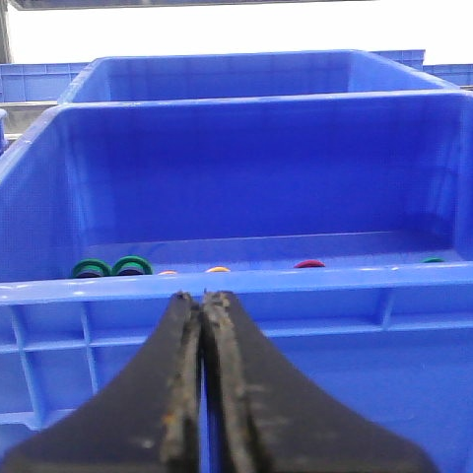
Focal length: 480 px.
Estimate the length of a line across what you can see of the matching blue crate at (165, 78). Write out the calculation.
Real size ≈ 43.9 cm
Opposite edges: (73, 80), (415, 70)
Apparent size = sqrt((415 - 73)^2 + (80 - 70)^2) = 342 px
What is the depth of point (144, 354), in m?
0.08
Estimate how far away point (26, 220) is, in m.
0.35
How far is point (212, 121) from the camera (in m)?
0.49
